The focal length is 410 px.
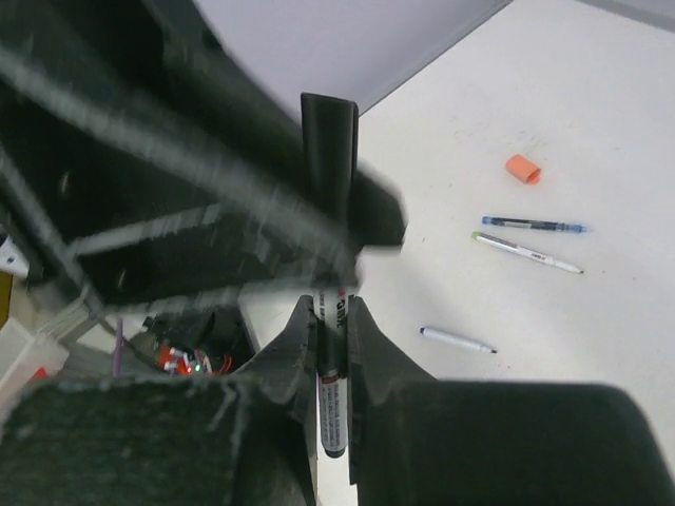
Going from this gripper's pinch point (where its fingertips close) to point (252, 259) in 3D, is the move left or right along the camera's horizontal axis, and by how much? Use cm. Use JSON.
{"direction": "left", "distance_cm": 1.9}

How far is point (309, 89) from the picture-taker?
73.9cm

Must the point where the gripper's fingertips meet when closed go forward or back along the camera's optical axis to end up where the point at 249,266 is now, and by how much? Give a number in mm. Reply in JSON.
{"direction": "back", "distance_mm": 50}

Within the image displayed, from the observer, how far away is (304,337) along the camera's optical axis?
0.100 metres

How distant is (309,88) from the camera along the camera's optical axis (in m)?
0.737

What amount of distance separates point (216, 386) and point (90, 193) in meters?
0.102

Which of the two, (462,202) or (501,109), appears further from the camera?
(501,109)

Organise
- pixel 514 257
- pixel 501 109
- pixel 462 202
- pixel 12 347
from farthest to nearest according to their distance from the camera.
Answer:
pixel 12 347 > pixel 501 109 > pixel 462 202 > pixel 514 257

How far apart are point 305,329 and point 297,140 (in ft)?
0.162

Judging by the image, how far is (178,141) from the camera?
0.091 m

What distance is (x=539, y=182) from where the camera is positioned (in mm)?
518

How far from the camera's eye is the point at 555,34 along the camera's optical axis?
626 millimetres

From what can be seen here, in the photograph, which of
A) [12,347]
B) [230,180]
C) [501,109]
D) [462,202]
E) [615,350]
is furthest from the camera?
[12,347]

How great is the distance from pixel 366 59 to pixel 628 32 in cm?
39.8

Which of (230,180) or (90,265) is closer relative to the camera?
(230,180)

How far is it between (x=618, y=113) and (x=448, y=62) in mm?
289

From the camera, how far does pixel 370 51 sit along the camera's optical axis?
73.8 centimetres

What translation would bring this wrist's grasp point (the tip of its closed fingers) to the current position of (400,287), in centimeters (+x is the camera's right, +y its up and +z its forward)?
(8.1, -2.3, 38.3)

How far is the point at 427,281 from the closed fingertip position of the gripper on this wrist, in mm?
387

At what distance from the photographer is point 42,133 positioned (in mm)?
105

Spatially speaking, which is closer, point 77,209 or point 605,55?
point 77,209

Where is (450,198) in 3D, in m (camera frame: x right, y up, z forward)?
(0.154, 0.078, 0.563)

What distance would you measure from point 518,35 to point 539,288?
0.447m

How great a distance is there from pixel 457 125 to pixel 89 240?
0.600 meters

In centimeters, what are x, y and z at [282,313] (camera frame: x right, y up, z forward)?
(-8.2, -8.3, 59.4)

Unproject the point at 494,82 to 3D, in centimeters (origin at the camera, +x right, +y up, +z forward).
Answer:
(24.0, 26.8, 63.1)

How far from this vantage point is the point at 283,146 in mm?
109
